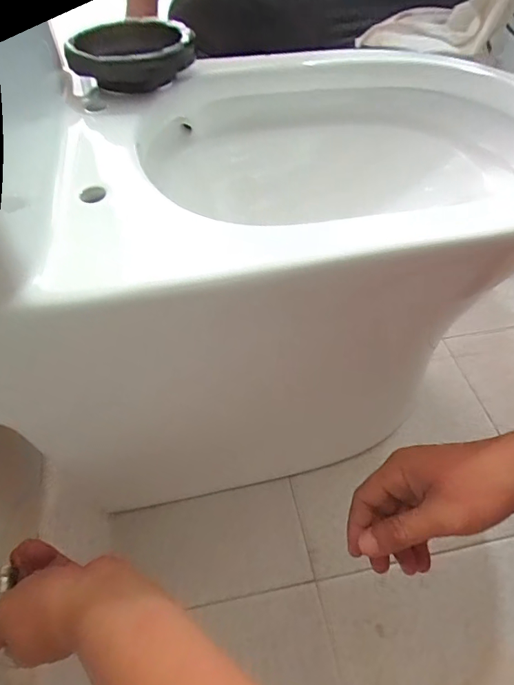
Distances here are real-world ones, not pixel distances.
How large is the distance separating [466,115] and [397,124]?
0.075 metres

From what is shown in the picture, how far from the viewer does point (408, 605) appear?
48.3 cm

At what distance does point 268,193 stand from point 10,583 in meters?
0.449

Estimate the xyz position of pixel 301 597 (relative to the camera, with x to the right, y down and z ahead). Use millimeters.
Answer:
(49, 281, 491)

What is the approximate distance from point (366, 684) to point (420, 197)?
51.1 cm

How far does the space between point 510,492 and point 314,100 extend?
416mm

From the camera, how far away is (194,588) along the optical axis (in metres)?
0.492

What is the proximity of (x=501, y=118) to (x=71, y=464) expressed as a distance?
0.576 m

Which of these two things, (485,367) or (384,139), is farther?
(485,367)

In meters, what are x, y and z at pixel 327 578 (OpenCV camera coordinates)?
(0.080, 0.267, 0.503)

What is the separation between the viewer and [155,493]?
0.540 metres

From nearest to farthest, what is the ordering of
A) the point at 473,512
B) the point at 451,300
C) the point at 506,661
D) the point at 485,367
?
the point at 473,512 → the point at 451,300 → the point at 506,661 → the point at 485,367

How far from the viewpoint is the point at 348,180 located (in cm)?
52.7

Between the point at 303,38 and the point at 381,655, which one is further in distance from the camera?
the point at 303,38

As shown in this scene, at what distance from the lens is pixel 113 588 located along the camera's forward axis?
304 mm

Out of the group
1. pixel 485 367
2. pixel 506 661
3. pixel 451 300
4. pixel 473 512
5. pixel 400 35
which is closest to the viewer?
pixel 473 512

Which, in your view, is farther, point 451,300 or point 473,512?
point 451,300

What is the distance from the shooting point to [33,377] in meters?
0.461

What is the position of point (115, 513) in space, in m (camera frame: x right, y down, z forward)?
(-0.168, 0.202, 0.528)

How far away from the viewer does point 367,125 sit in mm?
512

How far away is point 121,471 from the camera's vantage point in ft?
1.732

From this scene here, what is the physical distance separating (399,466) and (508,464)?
75 millimetres

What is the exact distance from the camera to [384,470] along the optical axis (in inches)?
14.20
